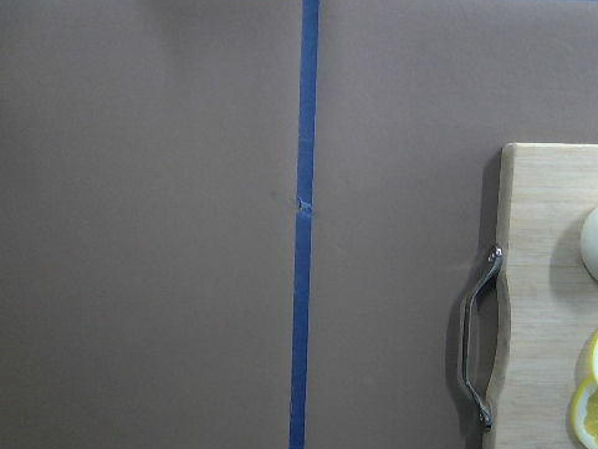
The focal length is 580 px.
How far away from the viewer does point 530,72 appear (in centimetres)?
36.3

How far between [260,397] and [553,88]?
0.873ft

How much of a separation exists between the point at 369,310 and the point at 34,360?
216 millimetres

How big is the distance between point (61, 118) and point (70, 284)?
0.336 ft

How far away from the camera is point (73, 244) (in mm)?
357

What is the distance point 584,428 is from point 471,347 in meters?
0.08

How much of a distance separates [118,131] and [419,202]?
191mm

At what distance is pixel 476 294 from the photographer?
0.37 m

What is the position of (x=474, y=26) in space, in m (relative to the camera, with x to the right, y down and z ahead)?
(0.106, -0.120, 0.360)

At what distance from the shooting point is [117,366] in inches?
14.28

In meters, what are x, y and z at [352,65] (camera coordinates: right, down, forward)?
(0.032, -0.097, 0.358)

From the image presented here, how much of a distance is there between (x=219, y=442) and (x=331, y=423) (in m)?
0.07

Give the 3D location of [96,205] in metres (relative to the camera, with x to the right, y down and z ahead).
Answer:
(-0.126, -0.012, 0.356)

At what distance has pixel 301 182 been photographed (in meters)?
0.36

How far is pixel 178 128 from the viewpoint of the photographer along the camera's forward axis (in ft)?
1.17

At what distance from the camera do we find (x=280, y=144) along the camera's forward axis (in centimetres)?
35.9

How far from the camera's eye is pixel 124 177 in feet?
1.17

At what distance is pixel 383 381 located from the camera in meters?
0.37
